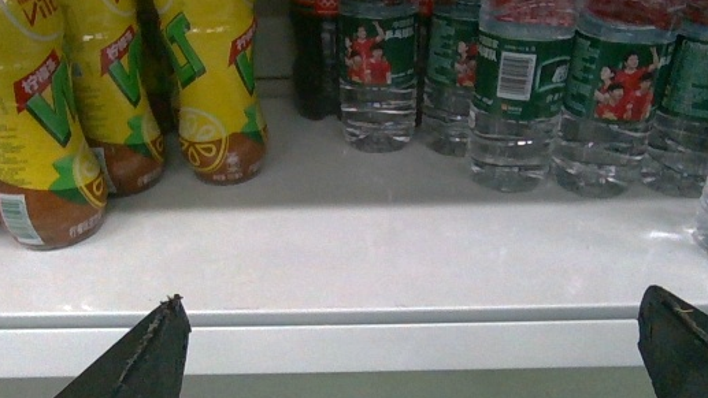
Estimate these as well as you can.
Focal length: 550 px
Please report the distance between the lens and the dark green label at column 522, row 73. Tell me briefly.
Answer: The dark green label at column 522, row 73 appears at a camera distance of 35.9 centimeters.
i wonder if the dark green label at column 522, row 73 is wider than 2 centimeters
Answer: yep
